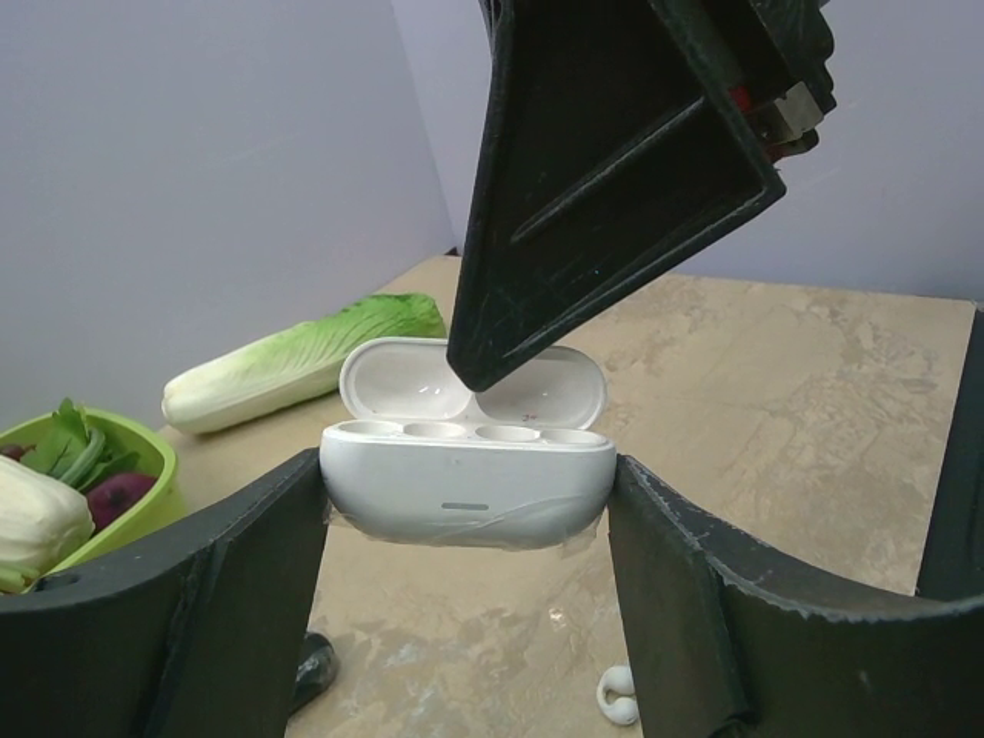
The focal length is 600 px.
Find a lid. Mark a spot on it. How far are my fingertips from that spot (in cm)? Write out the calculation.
Where the fingertips would meet: pixel (468, 473), depth ≈ 14.8 cm
Lid: pixel (394, 377), depth ≈ 16.6 cm
Ahead = object depth - fingertip depth = 16.6 - 14.8 = 1.8 cm
Right of the fingertips ≈ -2.2 cm
Down from the fingertips ≈ -2.3 cm
Distance = √(ahead² + right² + down²) = √(1.8² + (-2.2)² + (-2.3)²) = 3.7 cm
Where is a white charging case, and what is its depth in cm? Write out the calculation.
Position in the image: (438, 465)
Edge pixels: (322, 435), (616, 454)
Apparent size = √((616 - 322)² + (454 - 435)²) = 295 px
Physical size ≈ 6.4 cm
Depth = focal length × physical size / apparent size = 600 × 6.4 / 295 = 13.0 cm
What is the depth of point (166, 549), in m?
0.087
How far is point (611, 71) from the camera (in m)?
0.121
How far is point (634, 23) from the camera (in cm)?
11.7
